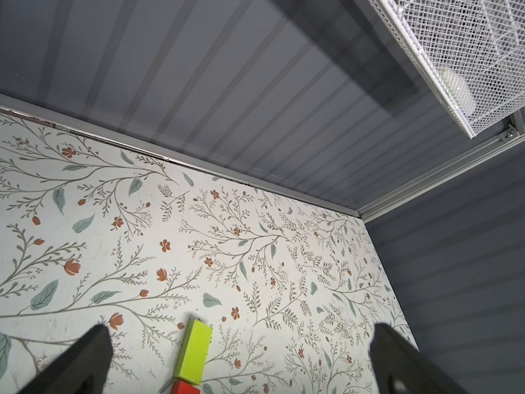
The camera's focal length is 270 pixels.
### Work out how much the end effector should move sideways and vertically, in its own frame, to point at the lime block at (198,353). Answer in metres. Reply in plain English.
In gripper coordinates, pointing the fingers straight at the lime block at (198,353) calls for a shift of 0.05 meters left and 0.23 meters down.

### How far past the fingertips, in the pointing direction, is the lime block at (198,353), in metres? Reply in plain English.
The along-axis distance from the fingertips to the lime block at (198,353) works out to 0.14 meters.

